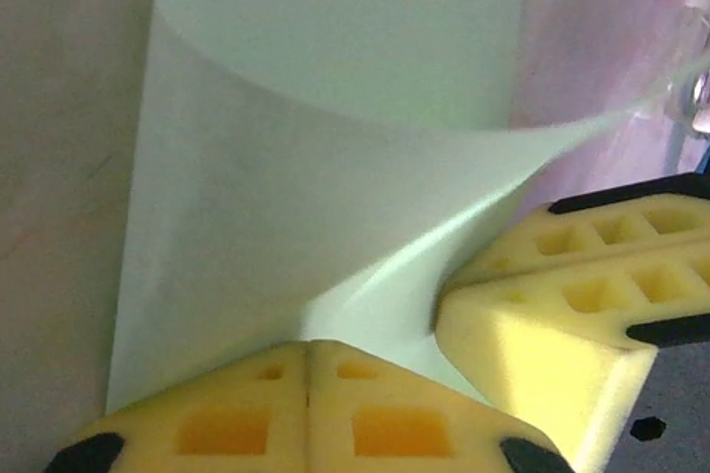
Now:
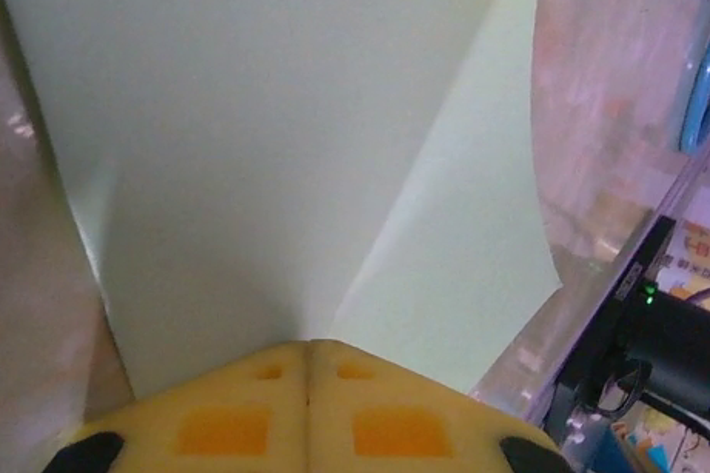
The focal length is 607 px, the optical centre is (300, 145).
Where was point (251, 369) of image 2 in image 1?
on the gripper
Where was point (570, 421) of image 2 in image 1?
out of view
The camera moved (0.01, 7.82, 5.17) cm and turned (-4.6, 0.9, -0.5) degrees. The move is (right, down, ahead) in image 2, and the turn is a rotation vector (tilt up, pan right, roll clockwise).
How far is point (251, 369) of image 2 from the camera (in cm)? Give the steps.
In image 1: it moves with the camera, so can't triangulate
Estimated depth ≈ 8.0 cm
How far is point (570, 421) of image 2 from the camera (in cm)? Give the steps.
In image 1: out of view, so can't triangulate
Estimated depth ≈ 34.3 cm
